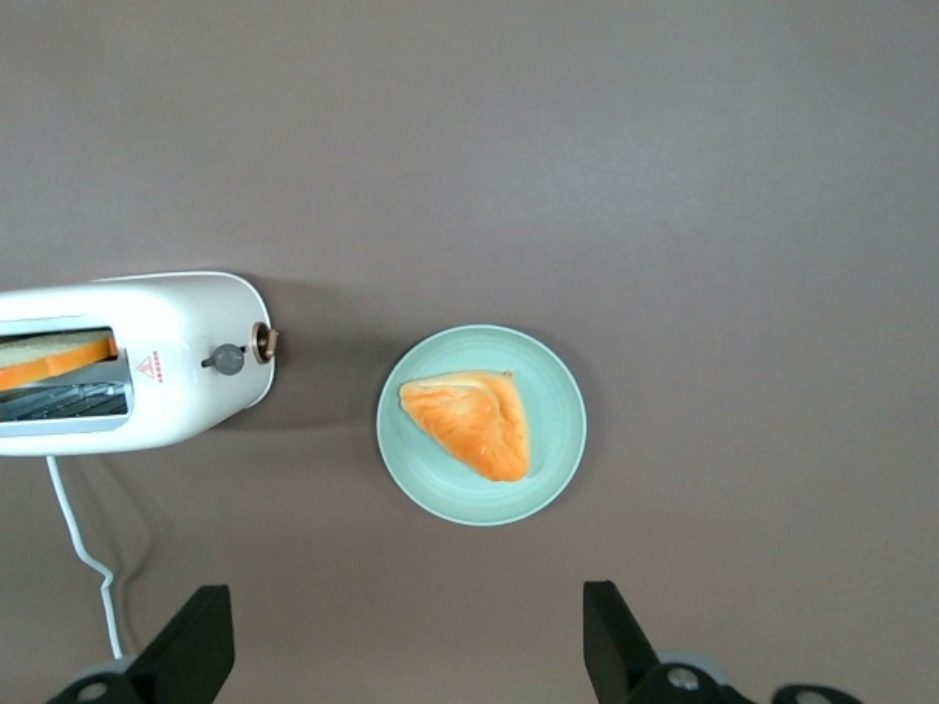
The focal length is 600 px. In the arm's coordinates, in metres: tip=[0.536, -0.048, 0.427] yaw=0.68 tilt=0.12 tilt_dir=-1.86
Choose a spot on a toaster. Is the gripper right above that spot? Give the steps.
Toaster: pixel (194, 336)
Spot straight below the gripper: (486, 342)
Error right in the picture ≈ -0.211 m
Error up in the picture ≈ 0.027 m
Picture right, in the arm's axes = (cos(yaw), sin(yaw)) = (cos(0.68), sin(0.68)) = (0.778, 0.629)
Picture up, in the arm's axes = (-sin(yaw), cos(yaw)) = (-0.629, 0.778)
Move = error right × picture right + error up × picture up = -0.211 × (0.778, 0.629) + 0.027 × (-0.629, 0.778) = (-0.181, -0.112) m
Goal = tip + move = (0.536, -0.048) + (-0.181, -0.112) = (0.355, -0.160) m
Length of the move = √((-0.181)² + (-0.112)²) = 0.213 m
Lined up (within 0.02 m)? 0.213 ≥ 0.02, so no
